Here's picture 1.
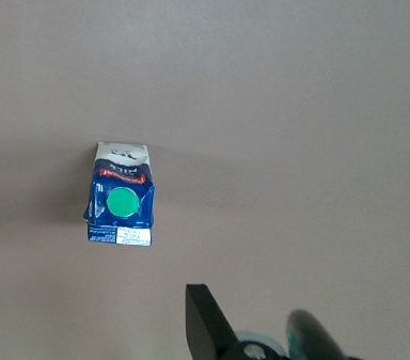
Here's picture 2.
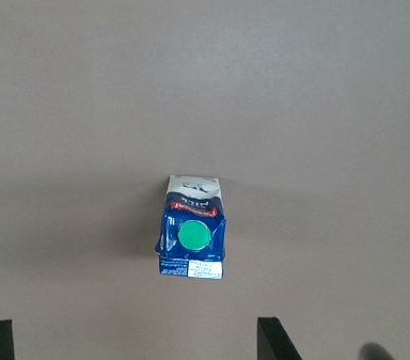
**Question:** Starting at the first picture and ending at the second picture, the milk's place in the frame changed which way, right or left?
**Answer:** Right

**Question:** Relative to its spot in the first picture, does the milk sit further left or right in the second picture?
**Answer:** Right

